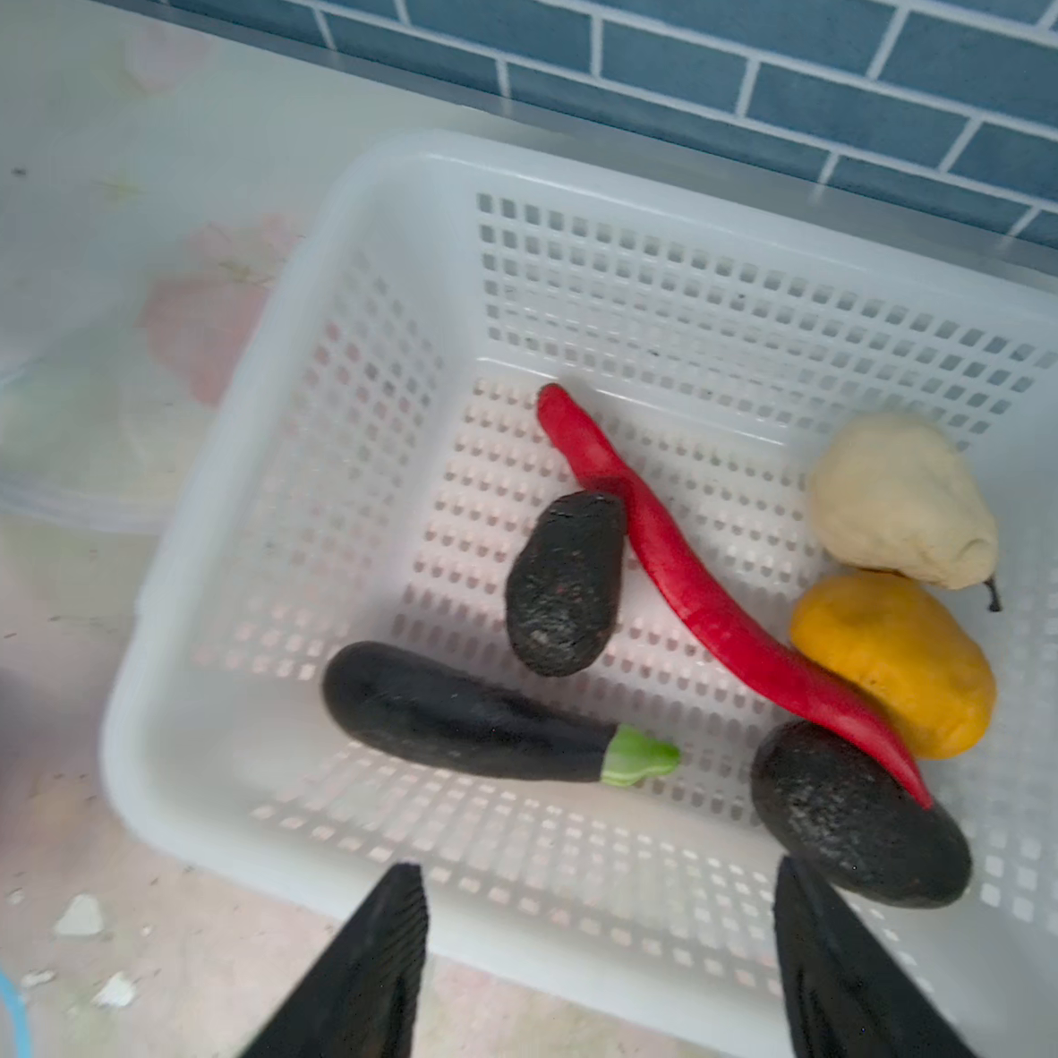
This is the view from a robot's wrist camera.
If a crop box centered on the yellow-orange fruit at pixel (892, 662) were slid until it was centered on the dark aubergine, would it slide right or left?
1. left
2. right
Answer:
1
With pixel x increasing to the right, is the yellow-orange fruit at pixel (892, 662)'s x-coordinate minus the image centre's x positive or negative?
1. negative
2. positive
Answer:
2
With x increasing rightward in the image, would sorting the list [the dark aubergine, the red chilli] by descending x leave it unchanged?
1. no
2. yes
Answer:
1
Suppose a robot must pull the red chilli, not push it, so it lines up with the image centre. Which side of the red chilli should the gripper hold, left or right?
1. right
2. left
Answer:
2
